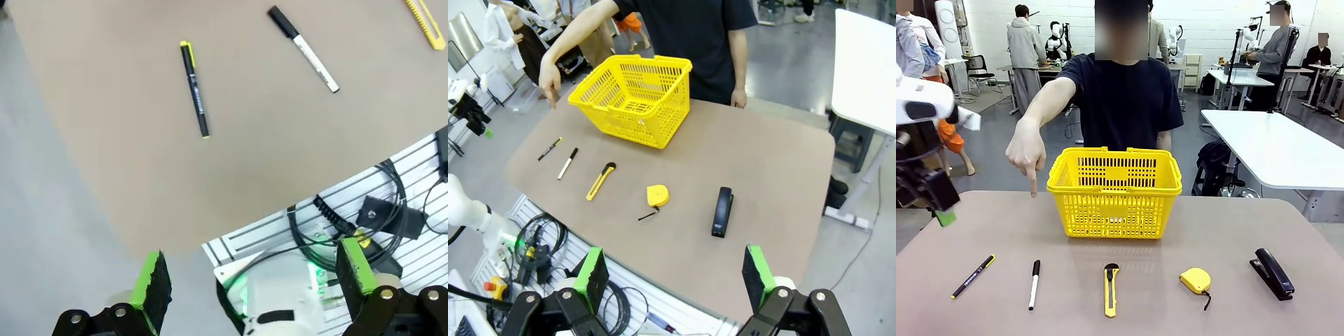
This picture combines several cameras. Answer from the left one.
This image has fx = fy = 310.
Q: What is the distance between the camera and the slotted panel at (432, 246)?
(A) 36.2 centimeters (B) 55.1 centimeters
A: (B)
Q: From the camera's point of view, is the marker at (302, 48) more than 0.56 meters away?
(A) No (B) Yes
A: (A)
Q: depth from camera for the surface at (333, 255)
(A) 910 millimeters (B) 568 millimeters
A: (B)
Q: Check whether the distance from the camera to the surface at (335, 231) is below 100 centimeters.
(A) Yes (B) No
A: (A)
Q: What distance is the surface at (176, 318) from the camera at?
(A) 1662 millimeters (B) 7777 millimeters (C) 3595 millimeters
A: (A)
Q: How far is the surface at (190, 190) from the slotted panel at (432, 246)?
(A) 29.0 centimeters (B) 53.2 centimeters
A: (B)
